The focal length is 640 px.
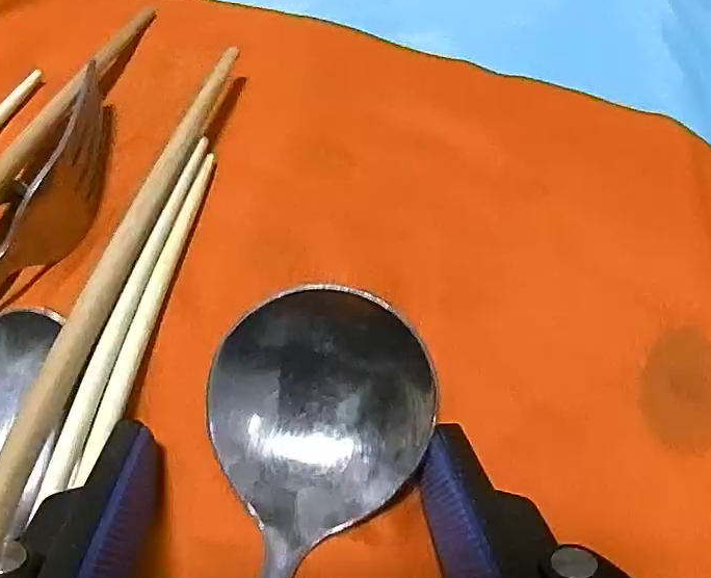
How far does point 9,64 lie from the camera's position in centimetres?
17.8

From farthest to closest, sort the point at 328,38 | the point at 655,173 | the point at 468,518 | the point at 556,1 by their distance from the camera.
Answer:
the point at 556,1 > the point at 328,38 > the point at 655,173 > the point at 468,518

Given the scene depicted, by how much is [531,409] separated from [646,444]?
1.07 inches

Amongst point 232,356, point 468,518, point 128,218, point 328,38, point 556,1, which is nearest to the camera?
point 468,518

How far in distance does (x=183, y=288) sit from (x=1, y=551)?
0.074 metres

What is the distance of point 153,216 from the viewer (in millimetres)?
142

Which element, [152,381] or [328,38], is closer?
[152,381]

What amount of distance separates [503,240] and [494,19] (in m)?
0.100

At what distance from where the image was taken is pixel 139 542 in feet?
0.323

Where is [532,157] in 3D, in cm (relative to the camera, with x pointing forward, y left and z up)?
(16.7, -4.9, 3.5)

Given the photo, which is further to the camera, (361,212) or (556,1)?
(556,1)

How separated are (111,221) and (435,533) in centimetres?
10.3

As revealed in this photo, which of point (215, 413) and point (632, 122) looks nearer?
point (215, 413)

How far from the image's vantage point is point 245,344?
0.115 metres

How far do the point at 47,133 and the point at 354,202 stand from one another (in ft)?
0.277

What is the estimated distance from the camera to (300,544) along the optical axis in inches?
4.11

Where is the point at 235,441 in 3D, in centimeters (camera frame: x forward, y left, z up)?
(11.0, 2.1, -2.7)

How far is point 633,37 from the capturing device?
20.7cm

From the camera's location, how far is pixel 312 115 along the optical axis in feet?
0.568

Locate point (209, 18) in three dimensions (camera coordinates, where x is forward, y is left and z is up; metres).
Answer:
(0.200, 0.048, 0.092)

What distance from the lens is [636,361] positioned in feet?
0.439

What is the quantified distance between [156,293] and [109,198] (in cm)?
3.7

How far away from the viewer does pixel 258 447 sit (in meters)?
0.109
